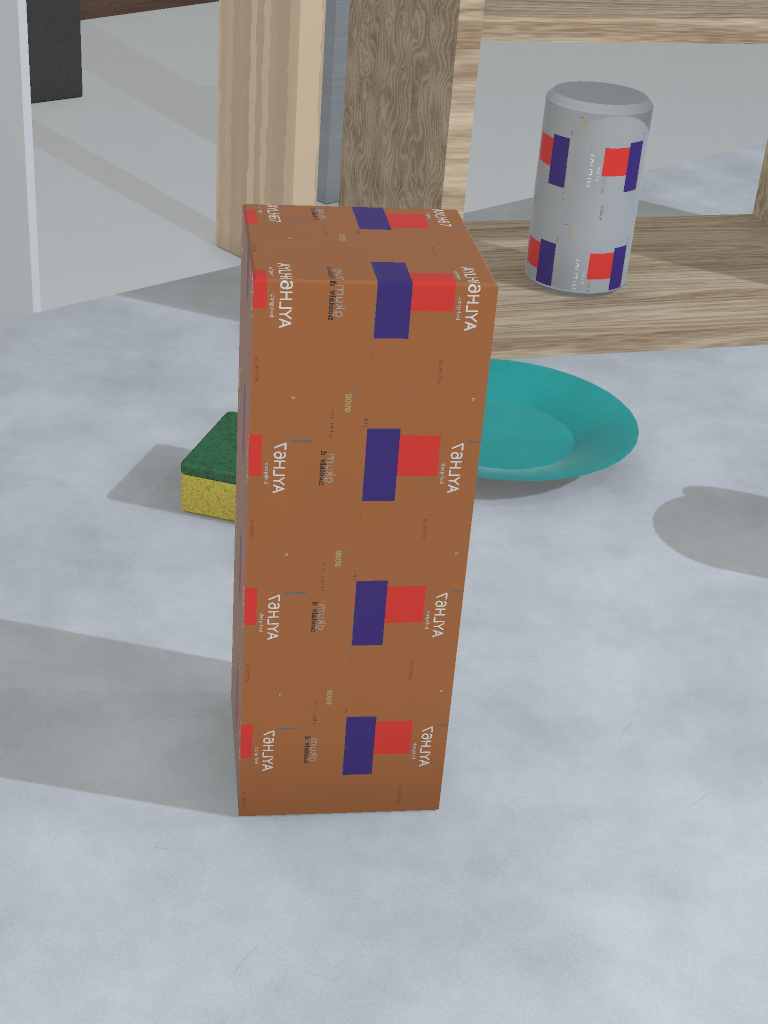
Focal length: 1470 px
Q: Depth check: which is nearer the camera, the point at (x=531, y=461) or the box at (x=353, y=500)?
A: the box at (x=353, y=500)
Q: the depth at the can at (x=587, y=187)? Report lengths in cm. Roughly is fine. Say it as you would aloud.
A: ninety centimetres
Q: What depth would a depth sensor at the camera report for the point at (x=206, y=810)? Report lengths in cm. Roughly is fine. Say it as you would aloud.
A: fifty-one centimetres
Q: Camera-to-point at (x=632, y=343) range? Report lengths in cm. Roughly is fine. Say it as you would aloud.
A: eighty-nine centimetres
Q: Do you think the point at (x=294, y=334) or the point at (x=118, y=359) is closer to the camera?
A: the point at (x=294, y=334)
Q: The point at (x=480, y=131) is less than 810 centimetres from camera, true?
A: yes
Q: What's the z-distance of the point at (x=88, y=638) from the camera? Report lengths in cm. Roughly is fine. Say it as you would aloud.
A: fifty-nine centimetres
